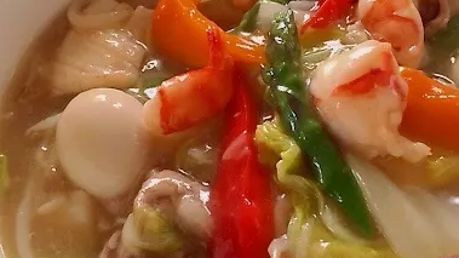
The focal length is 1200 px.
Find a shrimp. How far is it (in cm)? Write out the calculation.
Pixel: (365, 101)
Edge pixels: (338, 53), (409, 161)
Apparent span = sqrt((409 - 338)**2 + (161 - 53)**2) = 129 px
Physical span ~ 3.6 cm
Depth = focal length * physical span / apparent span = 1200 * 3.6 / 129 = 33.5 cm
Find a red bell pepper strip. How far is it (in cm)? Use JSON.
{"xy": [242, 195], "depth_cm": 33.2}
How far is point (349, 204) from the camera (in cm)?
33.1
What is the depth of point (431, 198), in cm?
33.7
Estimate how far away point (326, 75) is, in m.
0.343
